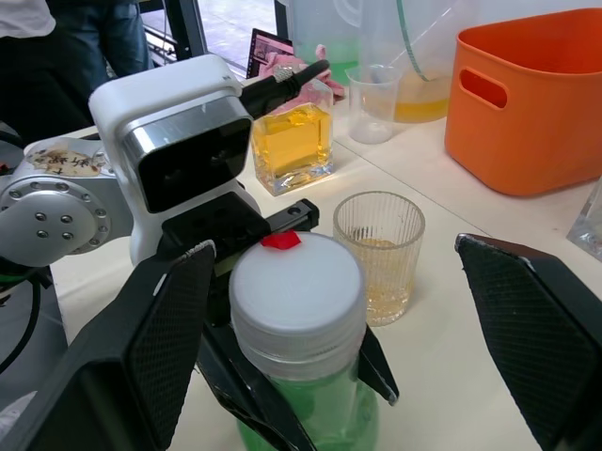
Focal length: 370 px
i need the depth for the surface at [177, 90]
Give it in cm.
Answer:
Approximately 11.2 centimeters.
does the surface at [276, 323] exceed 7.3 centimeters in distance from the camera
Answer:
Yes
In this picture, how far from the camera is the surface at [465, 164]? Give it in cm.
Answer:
The camera is 47.2 centimeters from the surface at [465, 164].
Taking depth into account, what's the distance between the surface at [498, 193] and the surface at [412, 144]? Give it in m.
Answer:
Best guess: 0.153 meters.
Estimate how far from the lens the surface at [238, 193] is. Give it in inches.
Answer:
The depth is 6.5 inches.
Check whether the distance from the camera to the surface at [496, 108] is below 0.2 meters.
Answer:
No
